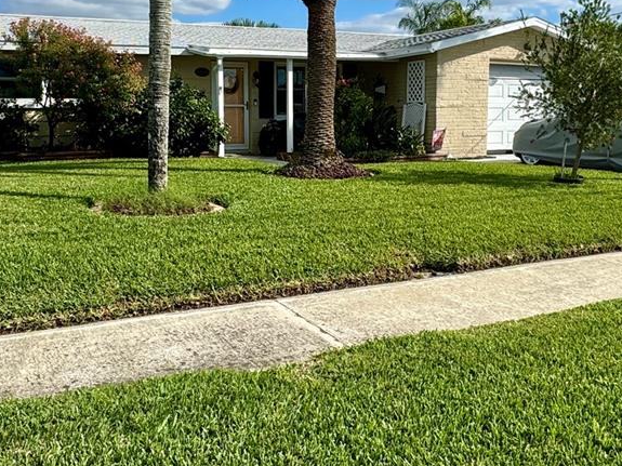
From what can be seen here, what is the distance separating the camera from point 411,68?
17.6 m

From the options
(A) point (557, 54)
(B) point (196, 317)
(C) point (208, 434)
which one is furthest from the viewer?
(A) point (557, 54)

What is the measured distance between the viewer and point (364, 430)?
3.09 meters

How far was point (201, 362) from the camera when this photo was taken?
4.05m

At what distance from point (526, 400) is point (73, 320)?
3.15 m

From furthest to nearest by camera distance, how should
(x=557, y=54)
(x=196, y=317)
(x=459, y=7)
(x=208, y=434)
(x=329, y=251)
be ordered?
(x=459, y=7), (x=557, y=54), (x=329, y=251), (x=196, y=317), (x=208, y=434)

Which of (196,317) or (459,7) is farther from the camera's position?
(459,7)

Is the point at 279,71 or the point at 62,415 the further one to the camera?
the point at 279,71

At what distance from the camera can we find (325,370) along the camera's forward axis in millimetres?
3855

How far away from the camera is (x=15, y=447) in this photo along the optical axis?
9.52ft

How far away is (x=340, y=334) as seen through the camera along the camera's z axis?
4.58 m

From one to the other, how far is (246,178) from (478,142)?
905 cm

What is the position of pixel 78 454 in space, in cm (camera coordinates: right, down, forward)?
(-101, 95, 284)

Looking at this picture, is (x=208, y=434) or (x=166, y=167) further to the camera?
(x=166, y=167)

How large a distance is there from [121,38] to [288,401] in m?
15.6

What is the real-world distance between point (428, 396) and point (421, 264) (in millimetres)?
2918

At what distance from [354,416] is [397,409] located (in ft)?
0.76

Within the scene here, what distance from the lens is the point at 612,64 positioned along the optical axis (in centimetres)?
976

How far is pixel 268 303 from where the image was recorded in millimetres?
5285

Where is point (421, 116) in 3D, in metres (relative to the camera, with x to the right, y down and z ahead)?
(2.94, -3.15, 17.06)

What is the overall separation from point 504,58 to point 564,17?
295 inches

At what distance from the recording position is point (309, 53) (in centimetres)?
1181

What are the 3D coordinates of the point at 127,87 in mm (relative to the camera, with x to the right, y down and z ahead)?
(-4170, -3314, 14125)
